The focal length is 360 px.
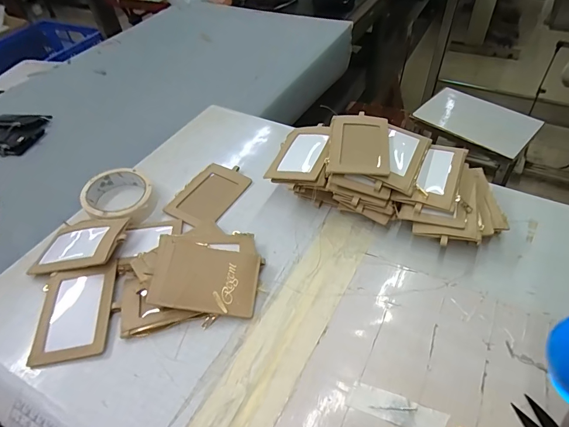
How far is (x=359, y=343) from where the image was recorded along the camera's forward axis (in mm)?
369

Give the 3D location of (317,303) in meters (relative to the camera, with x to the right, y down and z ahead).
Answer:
(0.037, 0.099, 0.400)

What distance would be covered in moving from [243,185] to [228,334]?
0.740 feet

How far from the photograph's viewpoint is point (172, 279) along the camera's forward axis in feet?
1.30

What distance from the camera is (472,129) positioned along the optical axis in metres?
1.14

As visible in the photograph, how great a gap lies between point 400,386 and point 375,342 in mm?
47

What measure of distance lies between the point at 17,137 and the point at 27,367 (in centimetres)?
52.0

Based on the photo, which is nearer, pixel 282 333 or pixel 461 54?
pixel 282 333

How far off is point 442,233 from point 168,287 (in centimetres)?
30.9

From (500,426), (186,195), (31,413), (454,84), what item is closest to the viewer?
(500,426)

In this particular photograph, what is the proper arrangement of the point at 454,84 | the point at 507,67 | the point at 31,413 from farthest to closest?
1. the point at 507,67
2. the point at 454,84
3. the point at 31,413

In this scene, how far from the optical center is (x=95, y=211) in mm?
485

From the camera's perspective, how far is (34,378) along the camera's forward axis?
1.212 ft

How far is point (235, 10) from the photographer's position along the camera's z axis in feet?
3.56

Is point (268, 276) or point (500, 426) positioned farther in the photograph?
point (268, 276)

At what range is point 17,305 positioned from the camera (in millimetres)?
422

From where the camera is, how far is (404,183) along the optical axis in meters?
0.42

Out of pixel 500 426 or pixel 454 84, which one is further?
pixel 454 84

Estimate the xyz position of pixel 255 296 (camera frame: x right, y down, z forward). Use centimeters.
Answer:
(-3.2, 9.3, 40.9)

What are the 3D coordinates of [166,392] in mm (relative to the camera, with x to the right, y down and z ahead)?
(-110, 170, 349)

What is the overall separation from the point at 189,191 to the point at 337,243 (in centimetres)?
22.6

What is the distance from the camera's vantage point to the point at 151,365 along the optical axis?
369 mm

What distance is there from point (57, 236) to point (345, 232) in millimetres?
372
